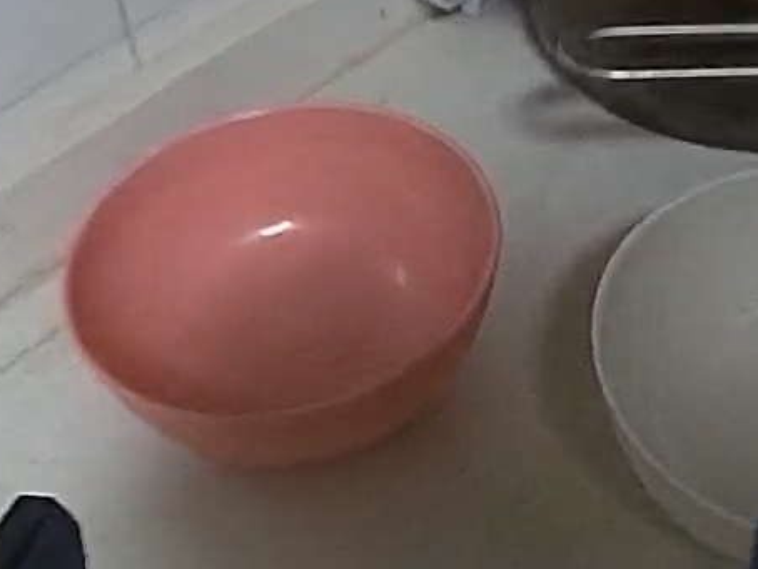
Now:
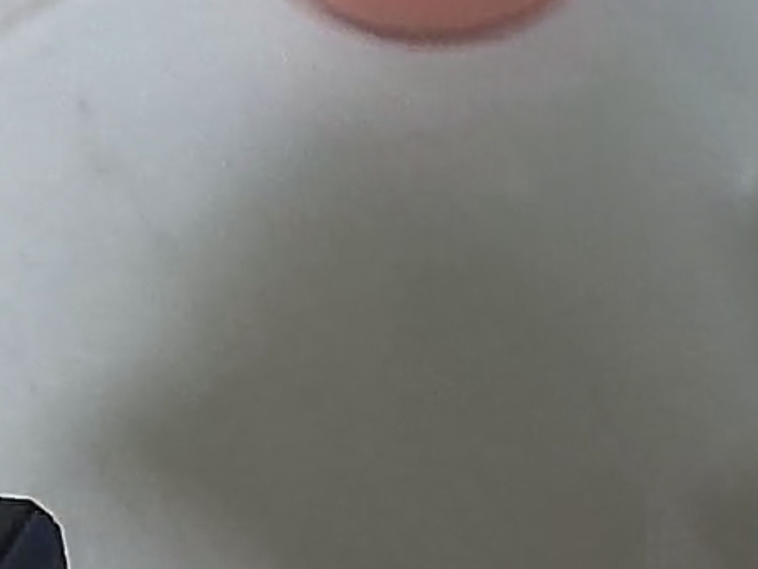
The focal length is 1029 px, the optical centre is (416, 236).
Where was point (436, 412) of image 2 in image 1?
out of view
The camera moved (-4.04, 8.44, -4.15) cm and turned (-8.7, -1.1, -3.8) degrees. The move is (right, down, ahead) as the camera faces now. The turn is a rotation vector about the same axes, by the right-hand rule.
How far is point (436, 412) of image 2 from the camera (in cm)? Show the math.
In image 1: out of view, so can't triangulate
Depth: about 26.5 cm
